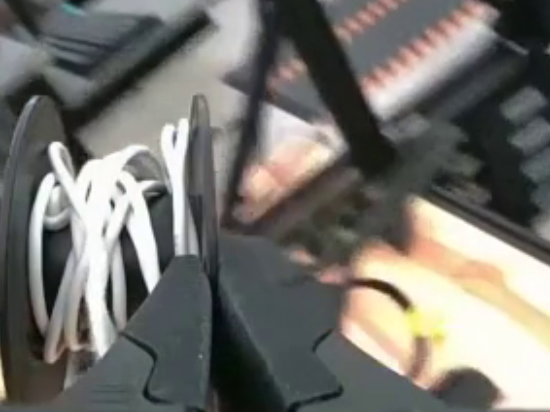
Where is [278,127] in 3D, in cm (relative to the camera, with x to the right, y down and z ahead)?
(0.5, -32.0, 258.5)

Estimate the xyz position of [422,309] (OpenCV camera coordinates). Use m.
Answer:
(0.119, 0.086, 0.566)

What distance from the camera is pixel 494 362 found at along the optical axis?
0.501m

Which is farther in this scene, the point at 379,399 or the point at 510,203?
the point at 510,203

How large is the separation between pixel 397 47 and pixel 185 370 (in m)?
2.605

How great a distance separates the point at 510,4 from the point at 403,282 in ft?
1.164

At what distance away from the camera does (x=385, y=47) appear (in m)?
2.591

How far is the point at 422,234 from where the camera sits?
635mm

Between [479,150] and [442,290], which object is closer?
[442,290]

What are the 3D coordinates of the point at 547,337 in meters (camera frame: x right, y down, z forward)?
(0.190, 0.093, 0.499)

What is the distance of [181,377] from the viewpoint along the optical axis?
0.063 m

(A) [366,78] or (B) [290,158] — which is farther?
(A) [366,78]

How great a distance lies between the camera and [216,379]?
0.293 feet

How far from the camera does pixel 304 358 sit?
69 mm

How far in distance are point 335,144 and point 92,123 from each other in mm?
411

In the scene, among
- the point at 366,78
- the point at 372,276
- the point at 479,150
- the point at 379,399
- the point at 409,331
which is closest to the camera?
the point at 379,399

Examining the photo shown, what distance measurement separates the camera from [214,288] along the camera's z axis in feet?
0.292

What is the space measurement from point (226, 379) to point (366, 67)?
255.8 centimetres

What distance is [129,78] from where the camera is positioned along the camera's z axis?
991 mm

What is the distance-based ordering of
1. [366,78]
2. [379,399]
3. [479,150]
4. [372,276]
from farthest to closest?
[366,78] > [479,150] > [372,276] > [379,399]

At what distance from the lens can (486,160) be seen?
0.765 m

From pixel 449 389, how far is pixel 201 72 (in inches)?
121.18
